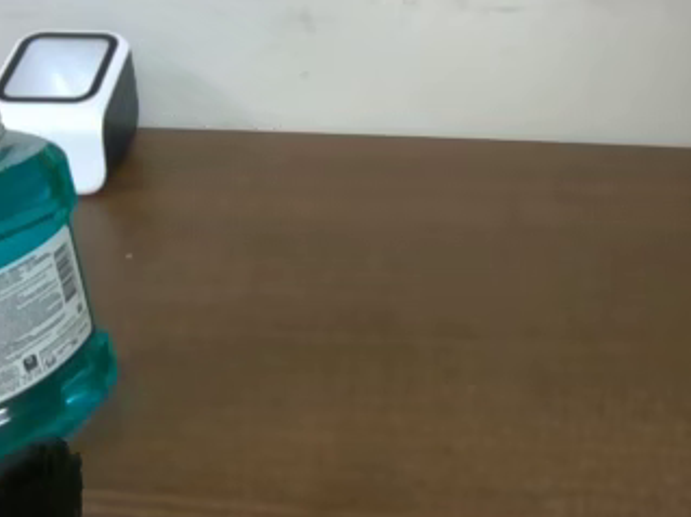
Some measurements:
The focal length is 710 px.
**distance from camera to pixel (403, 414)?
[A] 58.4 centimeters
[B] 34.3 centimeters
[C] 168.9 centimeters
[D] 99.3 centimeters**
[B] 34.3 centimeters

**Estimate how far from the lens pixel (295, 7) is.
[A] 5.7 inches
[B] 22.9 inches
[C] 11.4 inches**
[B] 22.9 inches

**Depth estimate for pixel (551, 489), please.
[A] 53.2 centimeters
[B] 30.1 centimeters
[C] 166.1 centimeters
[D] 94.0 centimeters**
[B] 30.1 centimeters

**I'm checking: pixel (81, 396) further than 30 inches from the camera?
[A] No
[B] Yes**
[A] No

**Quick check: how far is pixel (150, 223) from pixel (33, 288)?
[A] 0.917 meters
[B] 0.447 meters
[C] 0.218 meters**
[C] 0.218 meters

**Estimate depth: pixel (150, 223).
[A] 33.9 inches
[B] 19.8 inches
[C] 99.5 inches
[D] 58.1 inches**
[B] 19.8 inches

